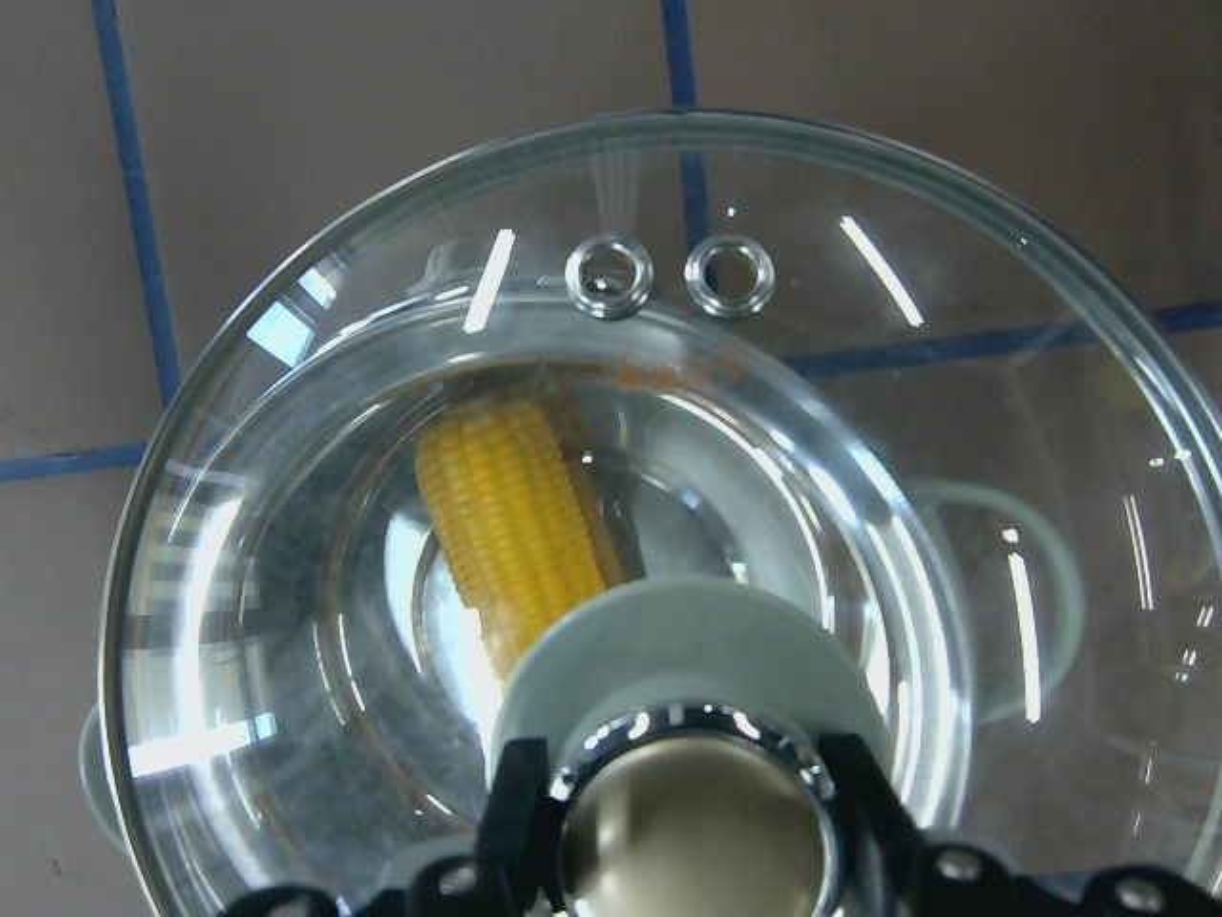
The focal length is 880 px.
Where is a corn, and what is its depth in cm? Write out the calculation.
Location: (506, 507)
Edge pixels: (447, 557), (593, 500)
Span in the image = √((593 − 447)² + (557 − 500)²) = 157 px
Actual span ≈ 4.9 cm
Depth = focal length × actual span / span in the image = 880 × 4.9 / 157 = 27.5 cm
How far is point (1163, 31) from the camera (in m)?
0.344
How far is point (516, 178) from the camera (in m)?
0.206
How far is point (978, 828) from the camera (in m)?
0.296
